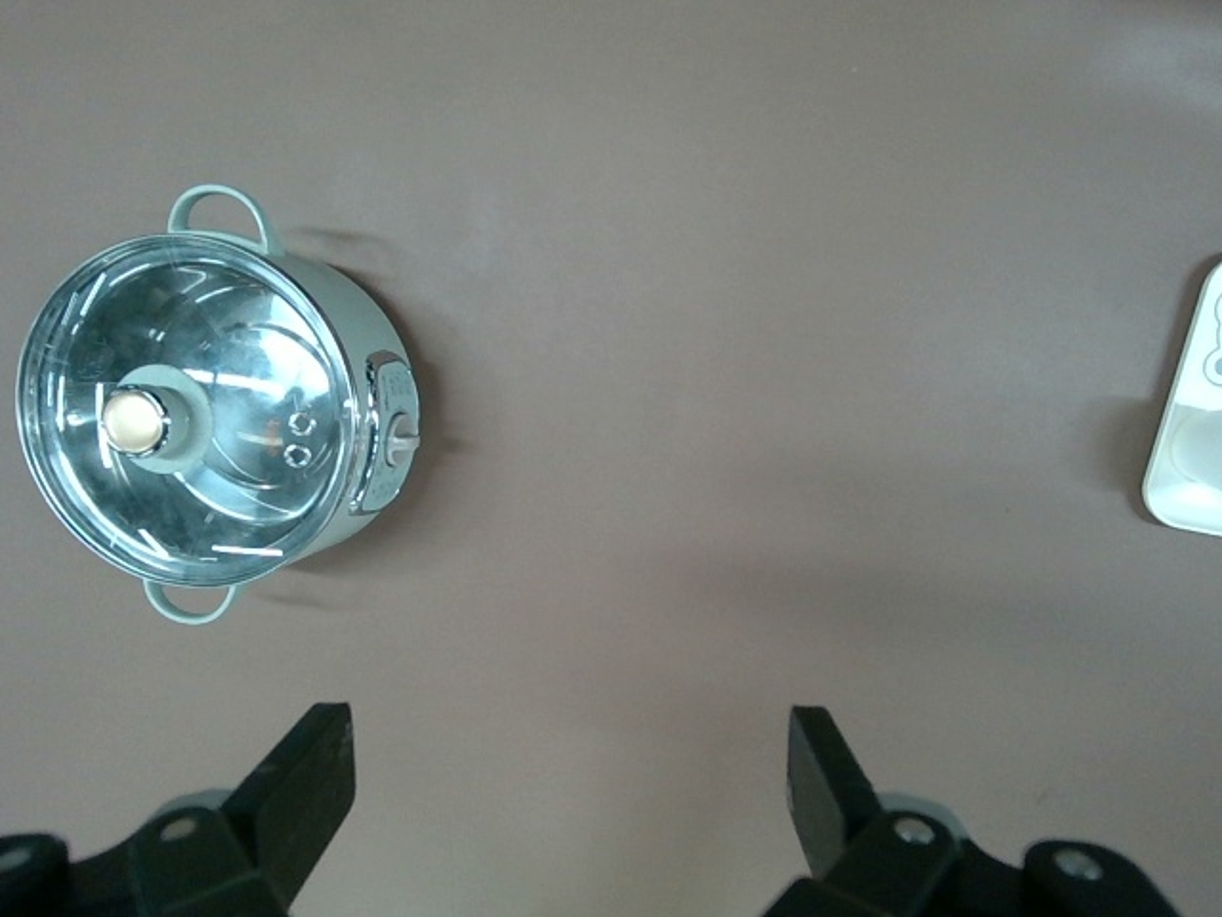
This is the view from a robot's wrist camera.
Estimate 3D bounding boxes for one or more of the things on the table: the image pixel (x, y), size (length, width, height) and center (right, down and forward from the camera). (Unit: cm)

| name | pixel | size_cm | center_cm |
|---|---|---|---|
| white electric cooking pot | [210, 407] | [35.2, 25.8, 18.7] | [-27.6, -3.5, 54.6] |

